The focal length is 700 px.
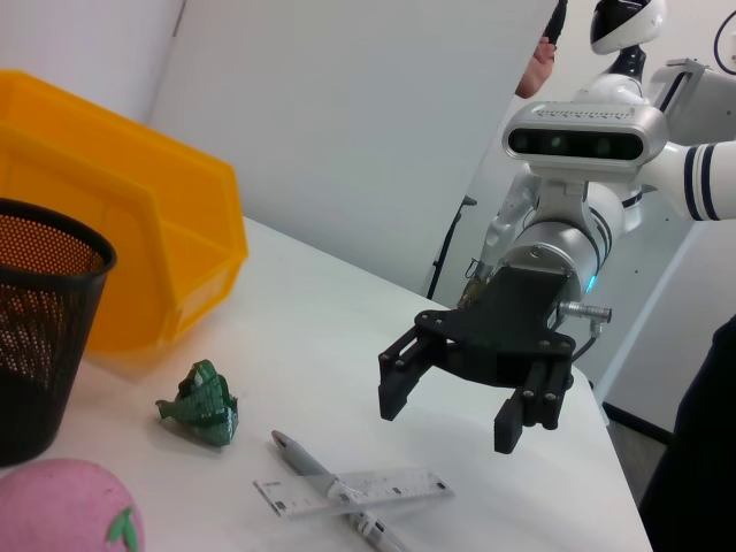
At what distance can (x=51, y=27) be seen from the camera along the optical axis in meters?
0.61

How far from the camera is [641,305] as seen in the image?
207.0cm

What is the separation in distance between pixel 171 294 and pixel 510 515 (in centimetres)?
26.6

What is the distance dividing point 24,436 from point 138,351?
0.15m

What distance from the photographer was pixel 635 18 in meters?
1.90

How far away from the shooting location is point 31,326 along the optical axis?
30.7 centimetres

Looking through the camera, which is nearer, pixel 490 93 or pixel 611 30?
pixel 490 93

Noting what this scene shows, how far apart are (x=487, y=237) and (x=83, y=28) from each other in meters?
1.94

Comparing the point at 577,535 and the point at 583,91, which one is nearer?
the point at 577,535

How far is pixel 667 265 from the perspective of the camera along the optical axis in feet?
6.65

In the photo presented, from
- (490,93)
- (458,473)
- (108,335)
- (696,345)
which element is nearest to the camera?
(108,335)

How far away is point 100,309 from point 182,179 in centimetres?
14.3

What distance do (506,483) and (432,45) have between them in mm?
526

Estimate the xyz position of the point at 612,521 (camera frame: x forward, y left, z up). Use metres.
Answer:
(0.527, -0.187, -0.181)

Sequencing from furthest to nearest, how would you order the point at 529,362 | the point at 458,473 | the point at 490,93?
1. the point at 490,93
2. the point at 458,473
3. the point at 529,362

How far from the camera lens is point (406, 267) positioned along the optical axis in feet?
2.97

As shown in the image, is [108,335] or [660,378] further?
[660,378]

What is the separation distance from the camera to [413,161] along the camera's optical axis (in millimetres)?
866

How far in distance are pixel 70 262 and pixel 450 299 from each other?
2519 millimetres

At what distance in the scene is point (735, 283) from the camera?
2.56 m

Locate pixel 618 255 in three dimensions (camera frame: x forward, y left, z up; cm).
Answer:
(203.8, -74.4, 6.6)

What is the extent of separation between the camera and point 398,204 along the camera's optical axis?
88.3 cm

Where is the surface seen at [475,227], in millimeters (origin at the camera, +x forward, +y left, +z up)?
(2761, -453, 204)
